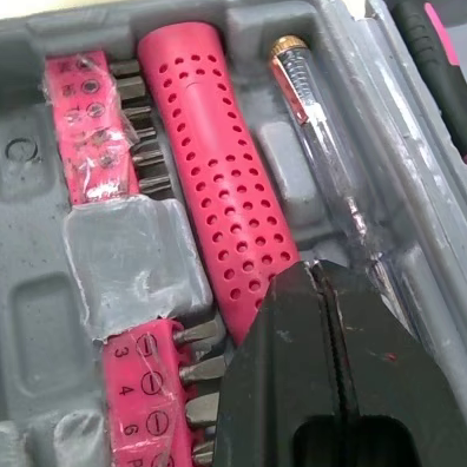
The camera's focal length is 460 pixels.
From the camera's view, to catch the pink handle before it topples sideways into the bit strip, put the support on its right or left side?
(A) right
(B) left
(B) left
Copying the photo's arrangement of the pink handle and the bit strip onto a shelf, which side would the pink handle occupy, left or right?
(A) right
(B) left
(A) right
